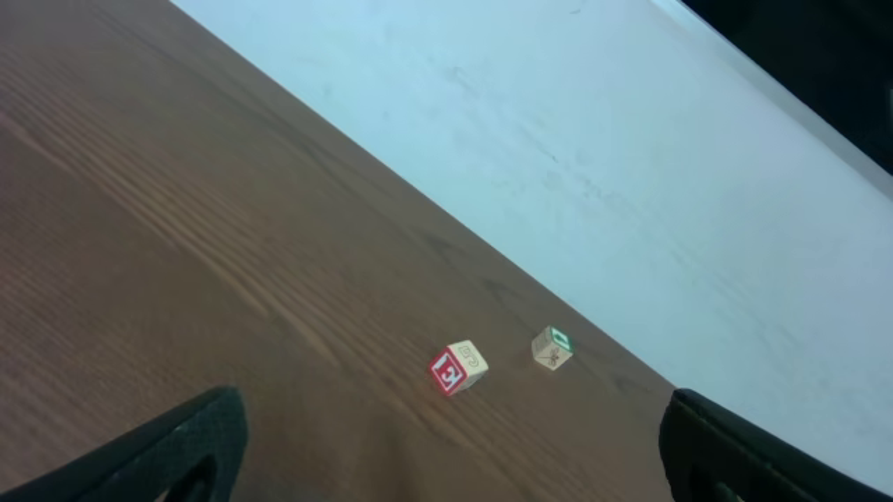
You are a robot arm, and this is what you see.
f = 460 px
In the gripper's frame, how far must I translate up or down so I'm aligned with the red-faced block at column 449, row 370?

169 mm down.

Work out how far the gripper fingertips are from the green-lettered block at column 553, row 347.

Approximately 397 mm.

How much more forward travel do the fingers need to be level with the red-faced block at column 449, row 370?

Approximately 209 mm.

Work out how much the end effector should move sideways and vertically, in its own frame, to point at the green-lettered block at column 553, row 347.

107 mm right; 225 mm down.

